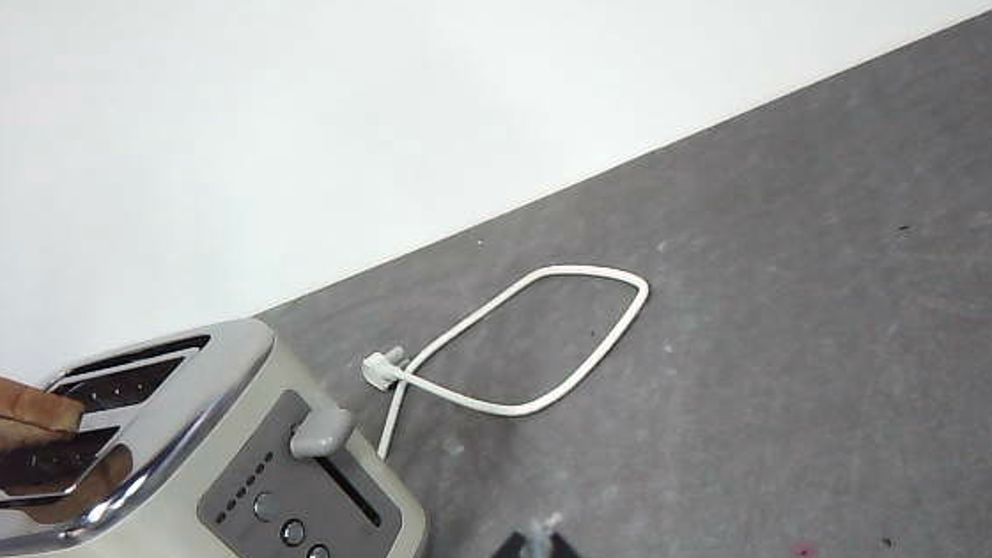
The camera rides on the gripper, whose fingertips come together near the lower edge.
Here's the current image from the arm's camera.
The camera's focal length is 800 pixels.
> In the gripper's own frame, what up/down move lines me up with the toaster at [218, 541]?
Down 122 millimetres
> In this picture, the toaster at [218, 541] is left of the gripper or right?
Left
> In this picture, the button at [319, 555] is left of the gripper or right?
Left
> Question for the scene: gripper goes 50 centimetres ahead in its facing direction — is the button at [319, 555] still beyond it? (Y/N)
N
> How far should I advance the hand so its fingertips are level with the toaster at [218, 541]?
200 millimetres
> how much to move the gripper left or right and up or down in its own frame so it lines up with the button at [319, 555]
Left 116 millimetres and down 151 millimetres
